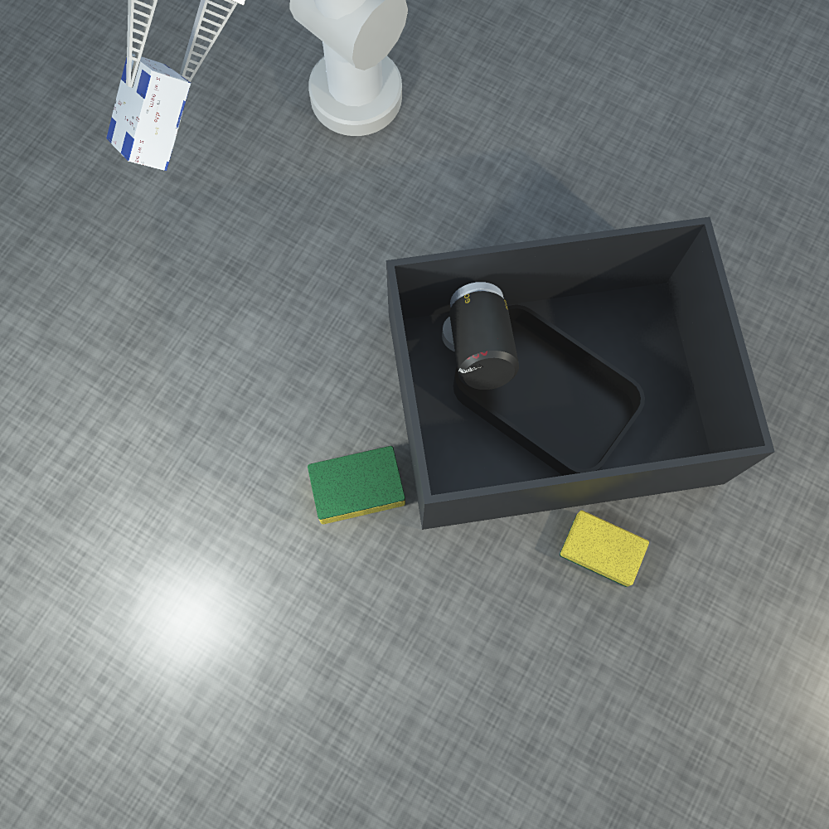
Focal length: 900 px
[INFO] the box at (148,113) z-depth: 0.954 m
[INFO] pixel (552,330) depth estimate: 1.197 m
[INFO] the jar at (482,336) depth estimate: 1.070 m
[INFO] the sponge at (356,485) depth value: 1.135 m
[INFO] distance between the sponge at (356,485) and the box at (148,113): 0.492 m
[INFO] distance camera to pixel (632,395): 1.194 m
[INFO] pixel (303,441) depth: 1.193 m
